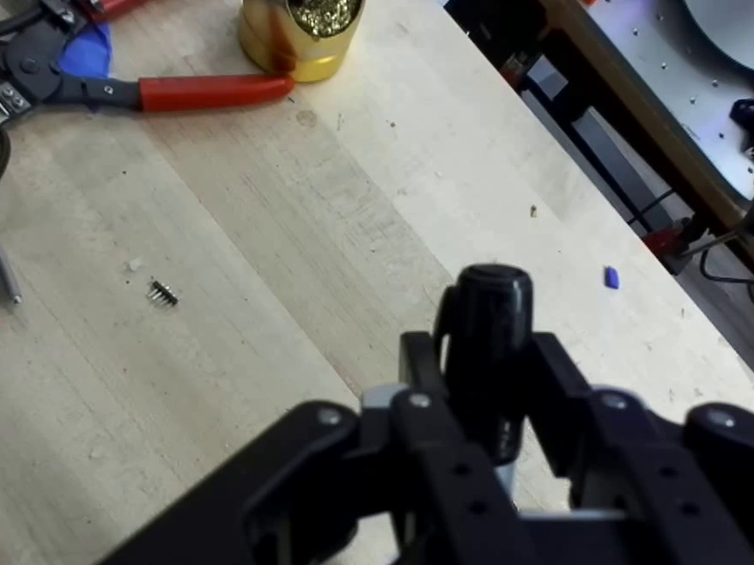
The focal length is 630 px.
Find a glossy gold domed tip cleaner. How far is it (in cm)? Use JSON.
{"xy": [296, 33], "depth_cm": 33.8}
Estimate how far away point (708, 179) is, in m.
0.552
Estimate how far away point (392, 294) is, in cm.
35.2
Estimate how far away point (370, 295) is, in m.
0.348
